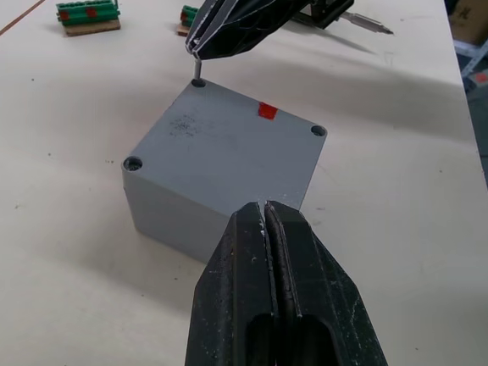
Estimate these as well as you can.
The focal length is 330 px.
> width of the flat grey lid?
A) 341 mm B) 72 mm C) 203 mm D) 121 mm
B)
